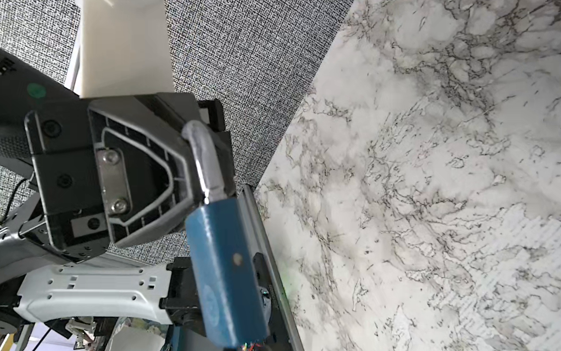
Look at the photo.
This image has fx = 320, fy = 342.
- depth to the point at (357,3): 55.1 cm
- the point at (333,50) depth estimate: 57.0 cm
- the point at (552,31) camera depth: 26.1 cm
- range to the point at (246,316): 7.7 cm
- the point at (297,100) depth: 68.7 cm
- nearest to cam (the point at (284,239)|the point at (312,63)): the point at (284,239)
